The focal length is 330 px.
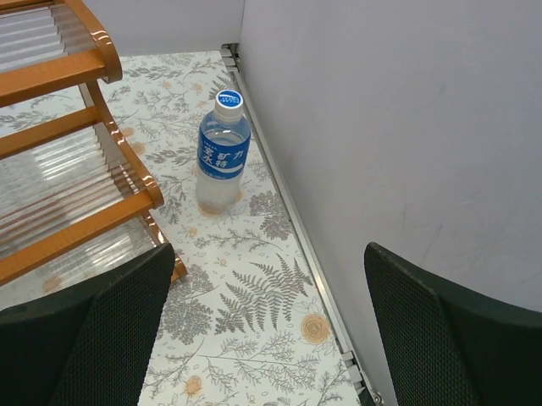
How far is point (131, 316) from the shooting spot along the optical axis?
104mm

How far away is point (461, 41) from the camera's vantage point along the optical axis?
0.845 ft

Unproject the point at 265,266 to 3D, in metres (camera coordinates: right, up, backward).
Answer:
(-0.009, -0.089, -0.492)

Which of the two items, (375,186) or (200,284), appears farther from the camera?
(200,284)

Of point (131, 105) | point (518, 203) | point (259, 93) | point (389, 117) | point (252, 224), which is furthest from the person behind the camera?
point (259, 93)

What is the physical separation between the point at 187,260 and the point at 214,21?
49.3 cm

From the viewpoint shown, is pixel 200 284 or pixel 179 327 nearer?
pixel 179 327

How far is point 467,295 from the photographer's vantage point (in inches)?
3.43

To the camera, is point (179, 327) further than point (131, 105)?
No

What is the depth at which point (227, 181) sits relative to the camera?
1.449 feet

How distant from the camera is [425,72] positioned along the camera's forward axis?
0.294 meters

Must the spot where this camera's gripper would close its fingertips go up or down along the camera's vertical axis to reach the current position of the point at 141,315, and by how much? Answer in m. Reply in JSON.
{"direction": "down", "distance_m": 0.018}

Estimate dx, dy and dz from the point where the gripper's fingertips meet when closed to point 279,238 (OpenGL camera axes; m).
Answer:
(0.013, -0.030, -0.370)

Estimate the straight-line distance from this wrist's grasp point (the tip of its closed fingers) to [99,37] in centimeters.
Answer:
18.9

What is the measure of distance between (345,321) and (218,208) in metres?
0.251

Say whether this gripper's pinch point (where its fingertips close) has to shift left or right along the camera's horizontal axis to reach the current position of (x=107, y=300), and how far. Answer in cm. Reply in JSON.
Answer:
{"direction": "left", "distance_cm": 4.3}

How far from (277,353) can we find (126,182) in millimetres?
307

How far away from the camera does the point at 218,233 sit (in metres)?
0.503

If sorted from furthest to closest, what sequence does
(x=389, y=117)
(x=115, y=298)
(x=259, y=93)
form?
(x=259, y=93), (x=389, y=117), (x=115, y=298)

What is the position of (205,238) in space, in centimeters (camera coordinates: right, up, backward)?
(-9.8, -4.8, -49.4)

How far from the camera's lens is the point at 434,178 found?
305mm

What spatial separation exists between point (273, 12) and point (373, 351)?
1.780 feet

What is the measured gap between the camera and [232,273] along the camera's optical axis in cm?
47.7

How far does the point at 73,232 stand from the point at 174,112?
1.161 feet

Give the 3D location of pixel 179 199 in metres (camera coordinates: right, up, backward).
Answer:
(-0.142, 0.012, -0.516)

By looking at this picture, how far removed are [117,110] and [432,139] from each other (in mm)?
507

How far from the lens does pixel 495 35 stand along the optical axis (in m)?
0.233
